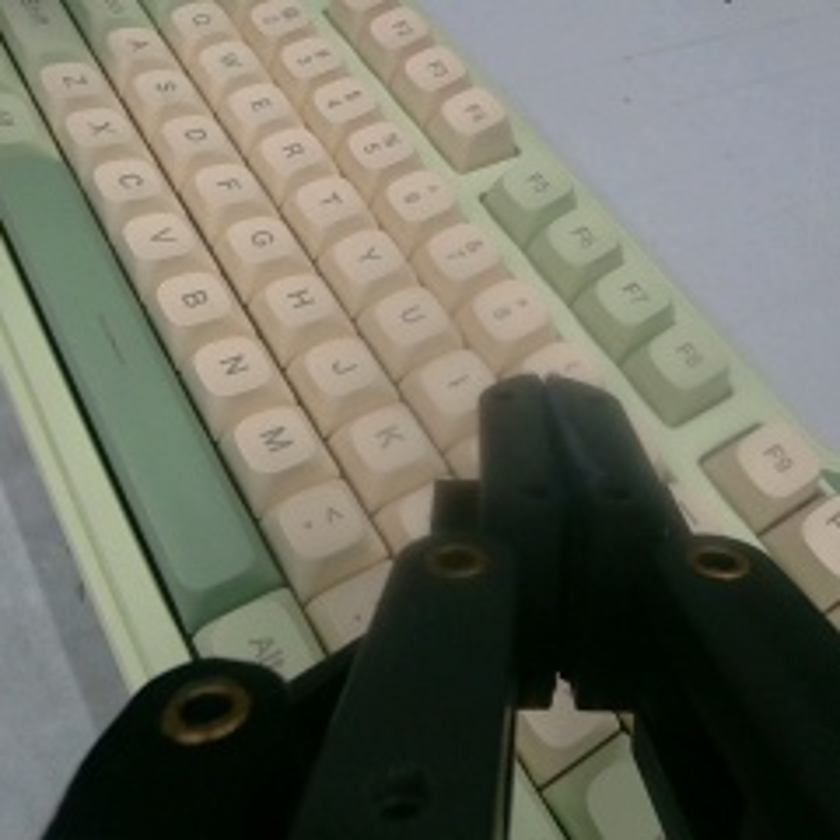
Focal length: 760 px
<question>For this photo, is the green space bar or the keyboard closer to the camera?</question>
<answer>The green space bar.</answer>
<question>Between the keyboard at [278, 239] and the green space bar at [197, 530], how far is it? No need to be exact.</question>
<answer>0.07m.</answer>
